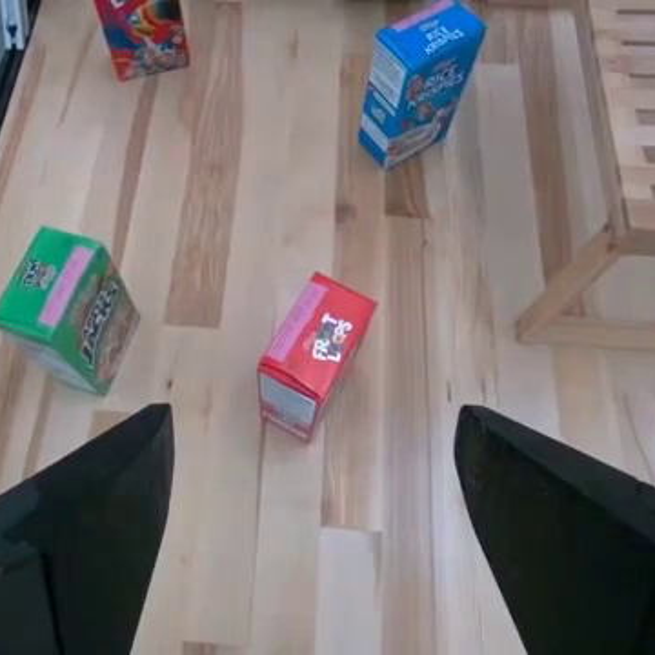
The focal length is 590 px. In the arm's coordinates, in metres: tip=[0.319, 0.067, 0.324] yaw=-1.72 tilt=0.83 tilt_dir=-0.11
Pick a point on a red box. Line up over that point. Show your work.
Red box: pixel (315, 344)
Going straight down, the gripper lands at: (299, 573)
Error right in the image ≈ 0.011 m
Error up in the image ≈ 0.114 m
Image right, in the arm's axes = (cos(yaw), sin(yaw)) = (cos(-1.72), sin(-1.72)) = (-0.149, -0.989)
Image up, in the arm's axes = (-sin(yaw), cos(yaw)) = (0.989, -0.149)
Move = error right × image right + error up × image up = 0.011 × (-0.149, -0.989) + 0.114 × (0.989, -0.149) = (0.111, -0.028) m
Target = tip + move = (0.319, 0.067) + (0.111, -0.028) = (0.430, 0.039) m
Length of the move = √(0.111² + (-0.028)²) = 0.114 m
Lined up before moving (within 0.02 m)? 0.114 ≥ 0.02, so no
